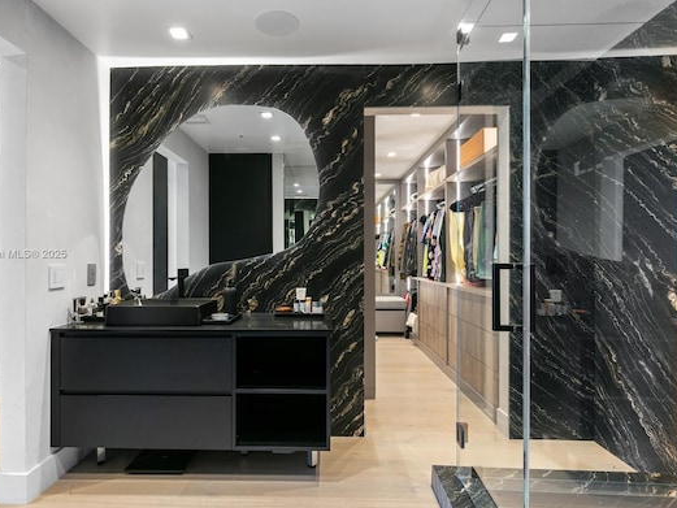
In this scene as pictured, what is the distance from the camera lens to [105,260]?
3.11 m

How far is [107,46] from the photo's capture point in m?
2.84

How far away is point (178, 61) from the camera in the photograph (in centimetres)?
309

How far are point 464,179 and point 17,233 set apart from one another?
2.36 metres

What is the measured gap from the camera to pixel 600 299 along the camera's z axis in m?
2.64

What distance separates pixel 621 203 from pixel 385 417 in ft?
6.87

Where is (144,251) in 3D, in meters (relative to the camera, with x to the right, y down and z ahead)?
(-1.29, -0.02, 3.19)

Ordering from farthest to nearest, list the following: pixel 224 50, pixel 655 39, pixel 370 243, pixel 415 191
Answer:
pixel 415 191
pixel 370 243
pixel 224 50
pixel 655 39

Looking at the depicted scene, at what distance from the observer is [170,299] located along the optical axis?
3.08m

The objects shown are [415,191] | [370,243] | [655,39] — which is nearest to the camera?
[655,39]

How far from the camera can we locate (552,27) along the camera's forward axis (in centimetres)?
237

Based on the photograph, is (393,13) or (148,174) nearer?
(393,13)

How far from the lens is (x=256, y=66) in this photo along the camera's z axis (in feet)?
10.3

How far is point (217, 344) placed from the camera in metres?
2.54

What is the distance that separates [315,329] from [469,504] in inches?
42.1

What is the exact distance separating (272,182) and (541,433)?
2.12 metres

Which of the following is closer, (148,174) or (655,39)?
(655,39)

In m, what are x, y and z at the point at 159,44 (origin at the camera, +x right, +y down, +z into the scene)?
(-1.06, -1.24, 2.83)

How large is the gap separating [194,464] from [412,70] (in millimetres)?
2768

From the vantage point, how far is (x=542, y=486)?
88.8 inches

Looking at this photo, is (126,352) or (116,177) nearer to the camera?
(126,352)

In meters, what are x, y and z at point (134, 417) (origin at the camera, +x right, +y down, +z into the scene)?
(-1.08, 0.87, 2.52)

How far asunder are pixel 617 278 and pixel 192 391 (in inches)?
90.4
